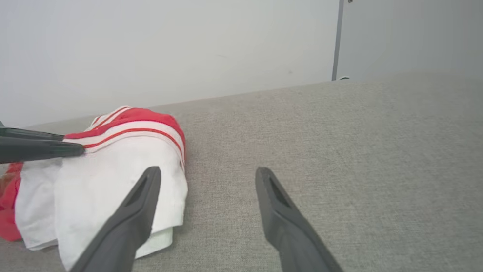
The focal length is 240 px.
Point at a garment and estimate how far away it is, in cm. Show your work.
Position in the image: (74, 189)
Opposite edges: (15, 200), (184, 173)
Span in the image = √((184 - 15)² + (200 - 173)²) = 171 px
Real span ≈ 13.8 cm
Depth = focal length × real span / span in the image = 240 × 13.8 / 171 = 19.4 cm
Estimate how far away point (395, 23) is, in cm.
52.7
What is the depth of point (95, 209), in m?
0.182
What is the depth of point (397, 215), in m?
0.177
